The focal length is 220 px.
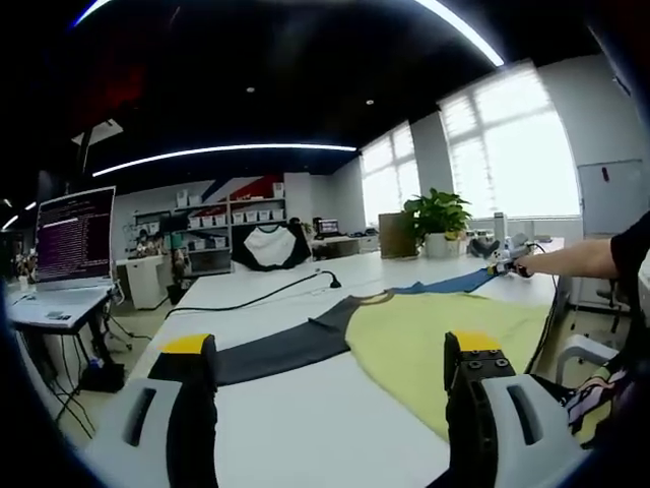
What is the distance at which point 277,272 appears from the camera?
3.369ft

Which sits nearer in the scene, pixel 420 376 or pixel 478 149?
pixel 420 376

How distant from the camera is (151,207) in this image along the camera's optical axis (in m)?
3.957

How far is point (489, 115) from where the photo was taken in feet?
5.680

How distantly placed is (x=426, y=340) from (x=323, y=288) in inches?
17.05

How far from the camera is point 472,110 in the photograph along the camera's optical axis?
1923 millimetres

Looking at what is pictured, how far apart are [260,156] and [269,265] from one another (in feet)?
13.820

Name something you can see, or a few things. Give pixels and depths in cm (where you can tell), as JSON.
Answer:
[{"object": "monitor", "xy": [76, 236]}, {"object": "white table", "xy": [305, 417], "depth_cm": 17.2}, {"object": "black cable", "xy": [259, 299]}]

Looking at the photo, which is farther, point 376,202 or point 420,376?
point 376,202

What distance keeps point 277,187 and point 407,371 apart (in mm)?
5397

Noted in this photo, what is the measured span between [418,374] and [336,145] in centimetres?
437.6

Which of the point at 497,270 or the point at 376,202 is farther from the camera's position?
the point at 376,202

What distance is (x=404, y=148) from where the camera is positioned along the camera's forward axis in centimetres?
329.5

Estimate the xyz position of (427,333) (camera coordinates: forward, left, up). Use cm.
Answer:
(32.3, -16.5, -16.2)

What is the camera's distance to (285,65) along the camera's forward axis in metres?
1.738

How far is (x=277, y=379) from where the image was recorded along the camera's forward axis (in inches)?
9.52

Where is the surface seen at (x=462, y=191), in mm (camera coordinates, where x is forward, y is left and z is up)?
(2385, -1709, 653)

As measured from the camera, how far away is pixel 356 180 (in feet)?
15.795
